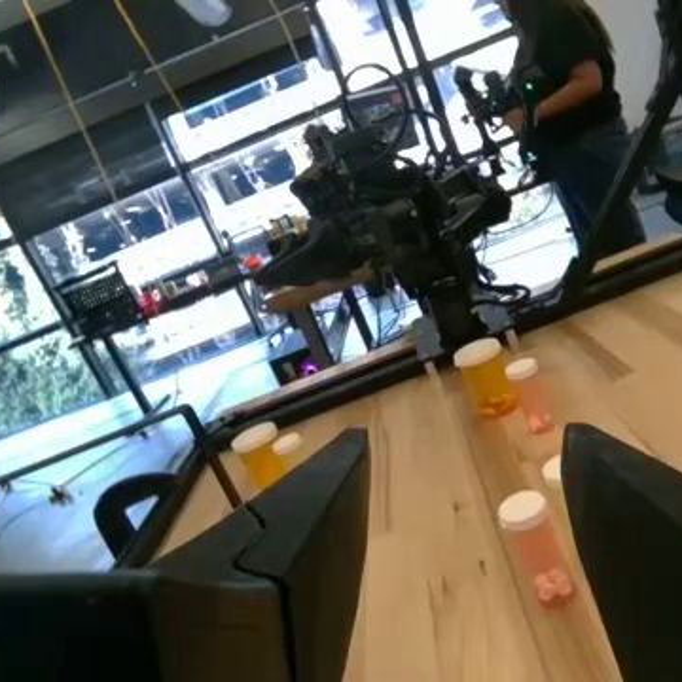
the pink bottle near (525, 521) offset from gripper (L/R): 2 inches right.
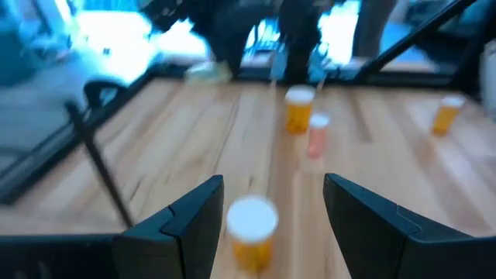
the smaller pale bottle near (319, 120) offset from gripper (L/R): 3 inches right.
